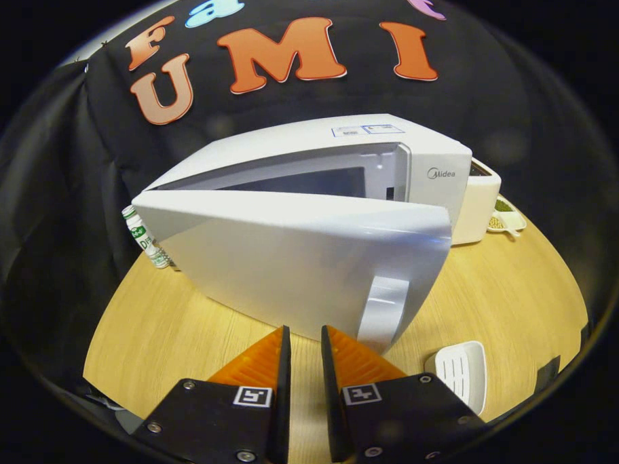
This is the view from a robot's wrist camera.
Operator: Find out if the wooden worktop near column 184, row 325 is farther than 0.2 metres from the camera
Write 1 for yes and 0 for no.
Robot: 1
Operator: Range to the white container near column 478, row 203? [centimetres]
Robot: Its depth is about 30.1 centimetres.
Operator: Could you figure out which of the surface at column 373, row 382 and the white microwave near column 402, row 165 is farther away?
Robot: It would be the white microwave near column 402, row 165.
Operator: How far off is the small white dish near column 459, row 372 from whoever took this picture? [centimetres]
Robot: 17.2 centimetres or so.
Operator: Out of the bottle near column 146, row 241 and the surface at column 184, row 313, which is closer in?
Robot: Should be the surface at column 184, row 313.
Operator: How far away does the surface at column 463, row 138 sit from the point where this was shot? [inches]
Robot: Roughly 22.0 inches.
